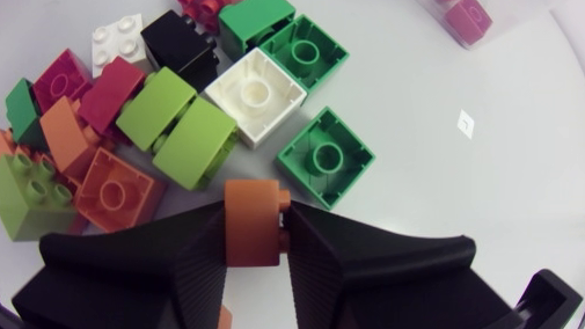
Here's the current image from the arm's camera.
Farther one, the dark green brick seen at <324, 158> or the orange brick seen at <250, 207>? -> The dark green brick.
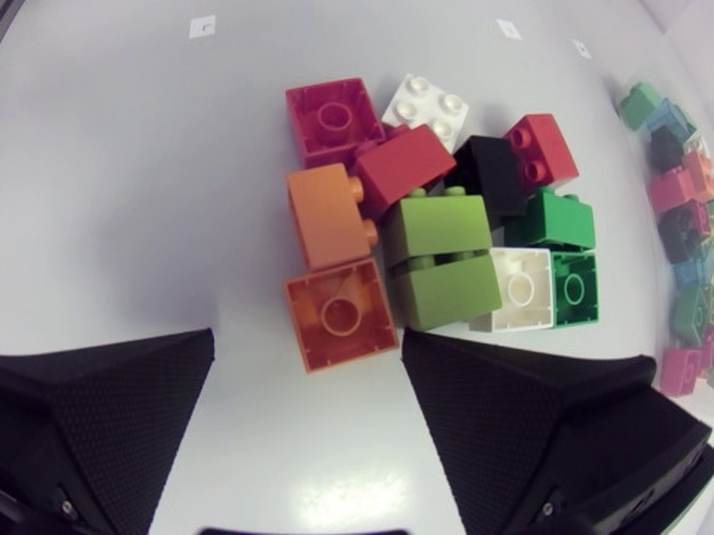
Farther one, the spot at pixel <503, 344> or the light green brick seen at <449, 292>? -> The spot at pixel <503, 344>.
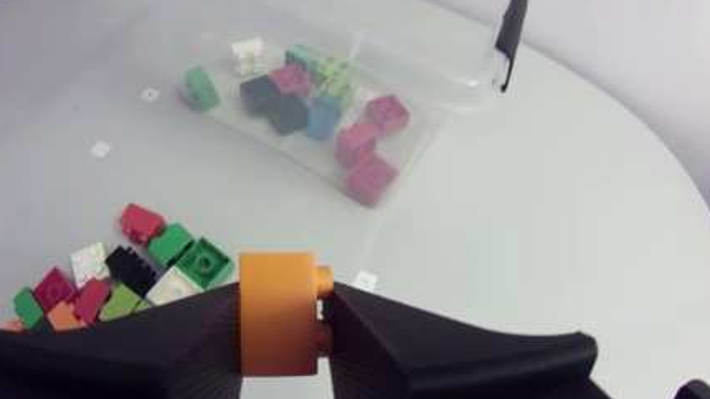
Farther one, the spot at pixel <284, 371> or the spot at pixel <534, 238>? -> The spot at pixel <534, 238>.
